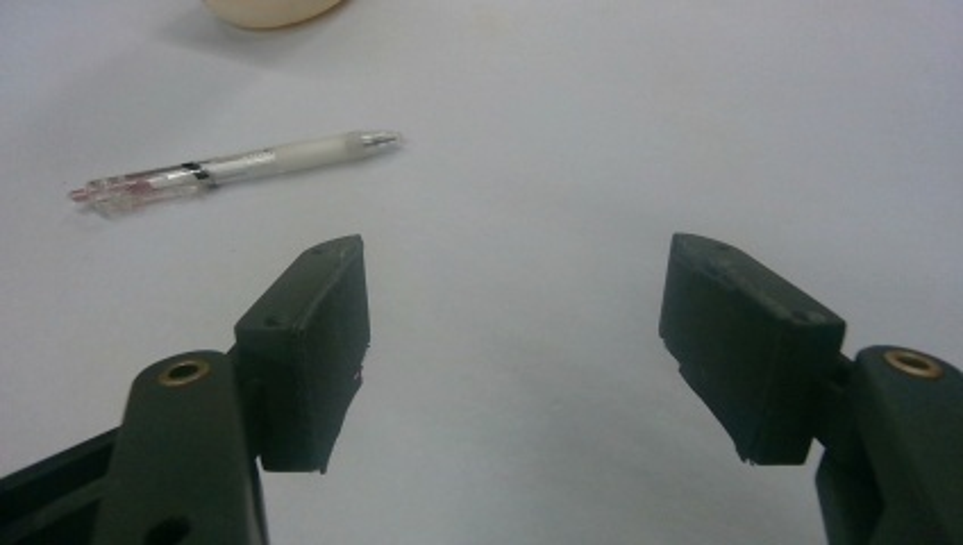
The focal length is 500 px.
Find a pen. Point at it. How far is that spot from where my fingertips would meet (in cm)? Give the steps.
Where the fingertips would meet: at (519, 301), depth ≈ 11.2 cm
Pen: at (232, 171), depth ≈ 21.5 cm
Ahead = object depth − fingertip depth = 21.5 − 11.2 = 10.3 cm
Right of the fingertips ≈ -11.7 cm
Down from the fingertips ≈ -5.1 cm
Total distance = √(ahead² + right² + down²) = √(10.3² + (-11.7)² + (-5.1)²) = 16.4 cm
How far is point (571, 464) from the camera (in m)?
0.14
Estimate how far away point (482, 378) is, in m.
0.16
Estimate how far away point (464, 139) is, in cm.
21.5
